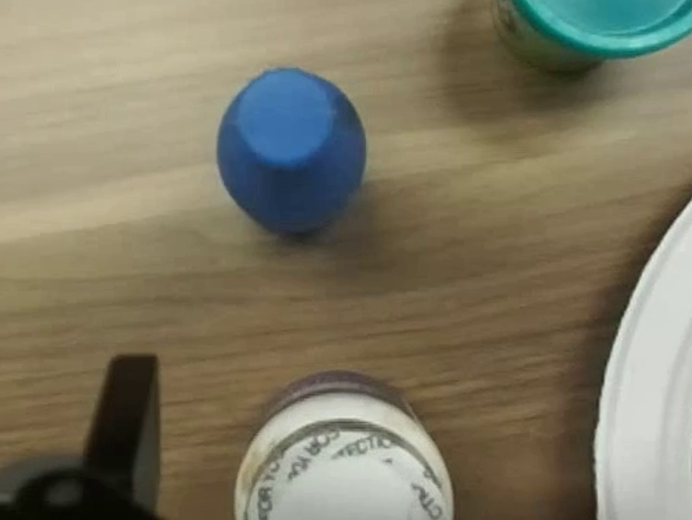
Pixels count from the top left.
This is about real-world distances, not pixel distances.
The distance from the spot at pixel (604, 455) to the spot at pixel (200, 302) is 0.111 metres.
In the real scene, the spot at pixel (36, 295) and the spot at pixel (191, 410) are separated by 0.054 metres, point to point.
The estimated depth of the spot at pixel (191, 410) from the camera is 0.277 metres.
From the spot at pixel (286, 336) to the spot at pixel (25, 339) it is 0.073 metres.
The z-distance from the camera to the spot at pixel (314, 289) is 0.278 metres.
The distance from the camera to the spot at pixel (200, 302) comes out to 0.277 metres.
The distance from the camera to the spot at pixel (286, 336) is 0.278 metres.
